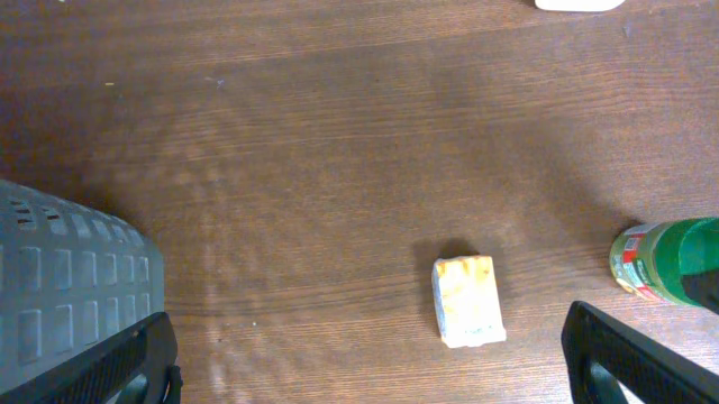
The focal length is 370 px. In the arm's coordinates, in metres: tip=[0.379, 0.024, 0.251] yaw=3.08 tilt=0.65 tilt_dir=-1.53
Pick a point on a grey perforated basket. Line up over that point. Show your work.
Grey perforated basket: pixel (81, 265)
Where the gripper would land: (379, 289)
Gap right in the image ≈ -0.194 m
Gap up in the image ≈ 0.018 m
Image right, in the arm's axes = (cos(yaw), sin(yaw)) = (cos(3.08), sin(3.08)) = (-0.998, 0.062)
Image up, in the arm's axes = (-sin(yaw), cos(yaw)) = (-0.062, -0.998)
Move = gap right * image right + gap up * image up = -0.194 * (-0.998, 0.062) + 0.018 * (-0.062, -0.998) = (0.192, -0.030) m
New position = tip + move = (0.379, 0.024) + (0.192, -0.030) = (0.571, -0.006) m
Length of the move = sqrt(0.192^2 + (-0.030)^2) = 0.194 m
Already lined up (within 0.02 m)? 0.194 >= 0.02, so no
